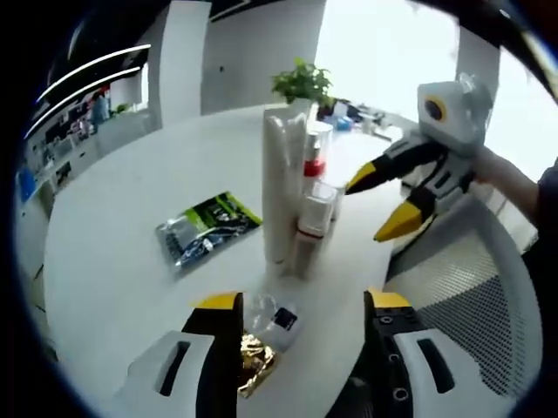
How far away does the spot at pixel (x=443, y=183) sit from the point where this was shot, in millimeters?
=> About 128 mm.
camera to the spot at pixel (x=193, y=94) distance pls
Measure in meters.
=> I'd say 1.946 m.
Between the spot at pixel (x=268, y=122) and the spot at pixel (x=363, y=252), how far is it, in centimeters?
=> About 23.0 cm, straight-line.
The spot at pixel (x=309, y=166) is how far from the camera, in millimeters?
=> Looks like 174 mm.
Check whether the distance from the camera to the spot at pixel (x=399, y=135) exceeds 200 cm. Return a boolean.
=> false
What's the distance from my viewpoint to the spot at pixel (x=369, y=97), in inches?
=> Its depth is about 68.2 in.
